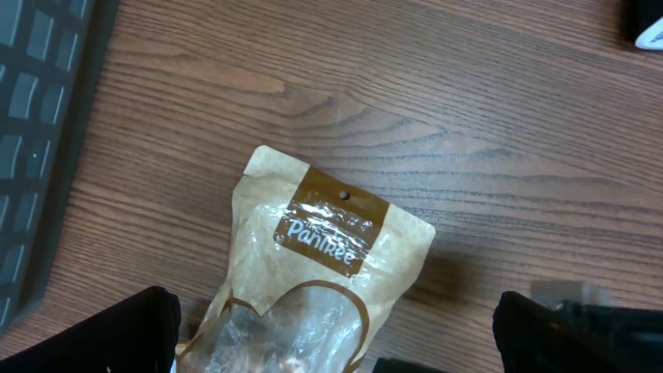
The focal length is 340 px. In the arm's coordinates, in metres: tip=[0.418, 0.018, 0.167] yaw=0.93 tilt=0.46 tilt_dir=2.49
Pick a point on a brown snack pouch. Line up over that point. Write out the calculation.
Brown snack pouch: pixel (329, 248)
Spot straight below the gripper: (330, 234)
Error right in the picture ~ -0.001 m
Error up in the picture ~ -0.011 m
Picture right, in the arm's axes = (cos(yaw), sin(yaw)) = (cos(0.93), sin(0.93)) = (0.598, 0.802)
Picture up, in the arm's axes = (-sin(yaw), cos(yaw)) = (-0.802, 0.598)
Move = error right * picture right + error up * picture up = -0.001 * (0.598, 0.802) + (-0.011) * (-0.802, 0.598) = (0.008, -0.007) m
New position = tip + move = (0.418, 0.018) + (0.008, -0.007) = (0.426, 0.011) m
Length of the move = sqrt(0.008**2 + (-0.007)**2) = 0.011 m
Lined up before the move (within 0.02 m)? 0.011 < 0.02, so yes
